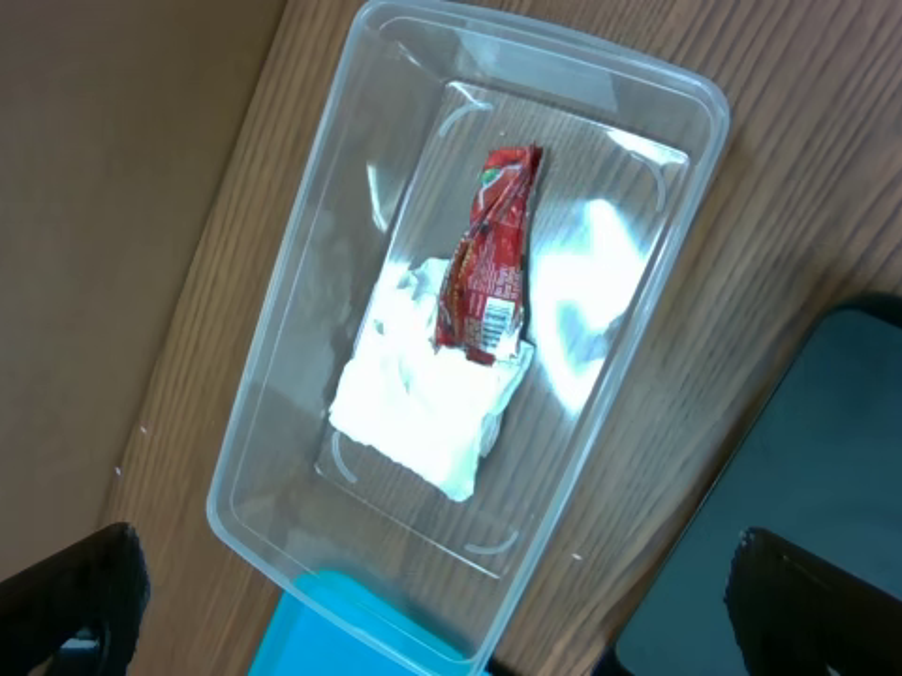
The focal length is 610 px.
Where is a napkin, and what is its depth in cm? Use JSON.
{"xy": [423, 393], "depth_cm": 38.6}
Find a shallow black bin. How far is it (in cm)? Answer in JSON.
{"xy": [891, 491], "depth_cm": 31.4}
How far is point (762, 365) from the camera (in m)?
0.334
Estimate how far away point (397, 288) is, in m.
0.398
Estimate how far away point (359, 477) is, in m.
0.439
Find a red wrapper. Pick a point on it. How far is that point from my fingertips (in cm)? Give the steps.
Where the fingertips would meet: at (433, 559), depth ≈ 9.5 cm
Red wrapper: at (493, 254), depth ≈ 34.9 cm
Forward = object depth − fingertip depth = 34.9 − 9.5 = 25.4 cm
Right of the fingertips ≈ 3.4 cm
Down from the fingertips ≈ -8.1 cm
Straight-line distance = √(forward² + right² + down²) = √(25.4² + 3.4² + (-8.1)²) = 26.9 cm
